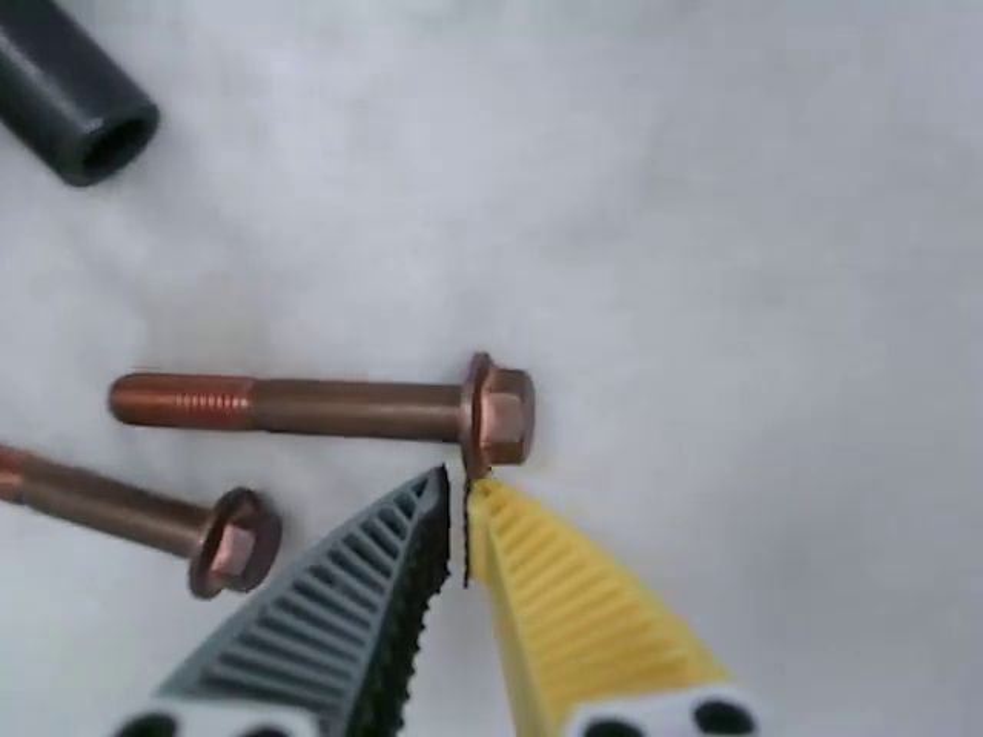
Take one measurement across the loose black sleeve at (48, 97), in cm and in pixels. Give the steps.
Real span: about 2.1 cm
Edge pixels: (13, 133), (99, 47)
Apparent span = sqrt((99 - 13)^2 + (133 - 47)^2) = 122 px
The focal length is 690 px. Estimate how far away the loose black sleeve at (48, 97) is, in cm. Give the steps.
Distance = focal length * real span / apparent span = 690 * 2.1 / 122 = 11.9 cm
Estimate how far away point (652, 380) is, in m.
0.140
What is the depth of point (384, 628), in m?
0.092
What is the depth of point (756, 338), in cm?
13.4
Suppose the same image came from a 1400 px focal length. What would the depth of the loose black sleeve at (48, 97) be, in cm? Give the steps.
Distance = focal length * real span / apparent span = 1400 * 2.1 / 122 = 24.1 cm
